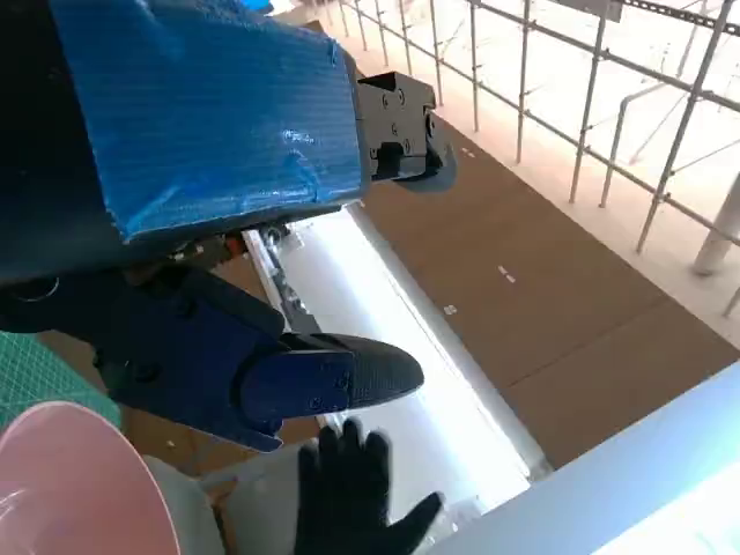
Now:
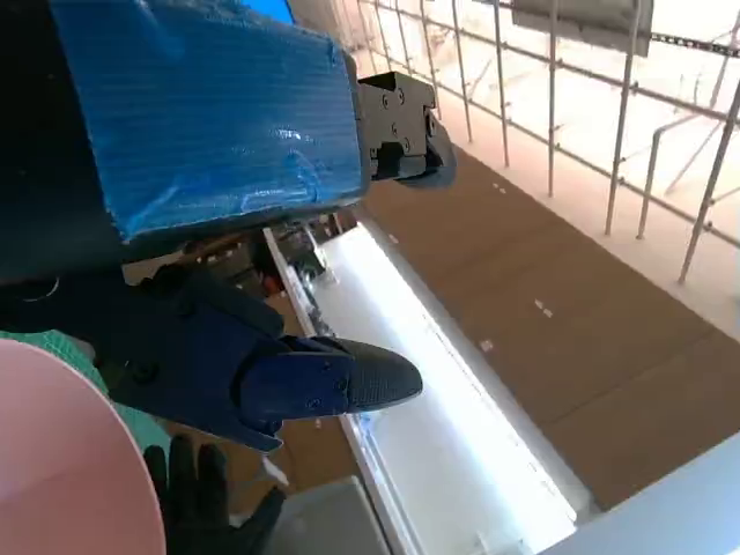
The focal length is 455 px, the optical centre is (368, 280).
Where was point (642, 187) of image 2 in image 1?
[607, 156]
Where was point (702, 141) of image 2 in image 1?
[667, 111]
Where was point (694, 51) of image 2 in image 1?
[665, 18]
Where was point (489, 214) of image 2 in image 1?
[457, 179]
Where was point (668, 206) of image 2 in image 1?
[631, 176]
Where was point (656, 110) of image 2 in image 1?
[624, 78]
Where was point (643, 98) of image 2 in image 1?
[613, 65]
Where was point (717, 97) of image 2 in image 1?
[684, 67]
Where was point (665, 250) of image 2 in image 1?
[625, 219]
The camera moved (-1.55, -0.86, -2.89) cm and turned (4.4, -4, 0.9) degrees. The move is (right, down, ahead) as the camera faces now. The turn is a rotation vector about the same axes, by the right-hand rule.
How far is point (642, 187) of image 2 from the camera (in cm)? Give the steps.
Match in image 1: (607, 156)
Lens distortion: small
With the camera's turn undone = (607, 156) rotated by (-4.4, 4, -0.9) degrees = (642, 185)
Shift in y = 185 - 187 = -2 px, too small to triangulate
Estimated depth: about 272.5 cm
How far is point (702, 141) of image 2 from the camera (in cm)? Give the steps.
Match in image 1: (667, 111)
Lens distortion: small
With the camera's turn undone = (667, 111) rotated by (-4.4, 4, -0.9) degrees = (703, 138)
Shift in y = 138 - 141 = -3 px, too small to triangulate
Estimated depth: about 233.7 cm
